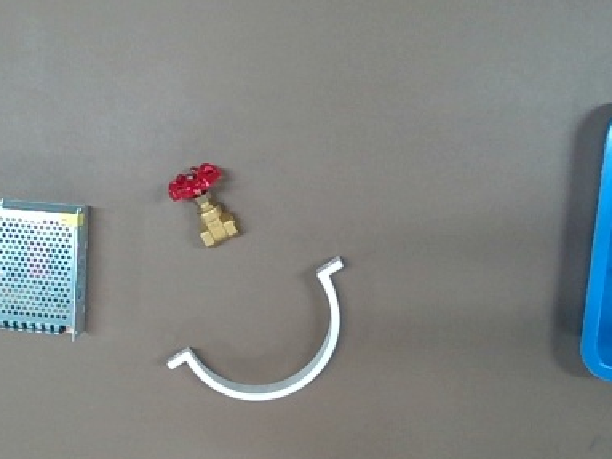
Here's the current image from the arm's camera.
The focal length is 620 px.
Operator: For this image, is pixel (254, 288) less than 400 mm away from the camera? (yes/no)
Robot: no
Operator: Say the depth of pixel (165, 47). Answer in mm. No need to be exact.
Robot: 588 mm
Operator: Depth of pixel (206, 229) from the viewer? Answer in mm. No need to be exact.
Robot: 584 mm
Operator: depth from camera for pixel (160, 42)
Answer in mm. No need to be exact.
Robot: 587 mm
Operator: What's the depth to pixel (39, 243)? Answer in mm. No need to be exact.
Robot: 567 mm
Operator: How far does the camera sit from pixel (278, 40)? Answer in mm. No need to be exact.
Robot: 594 mm
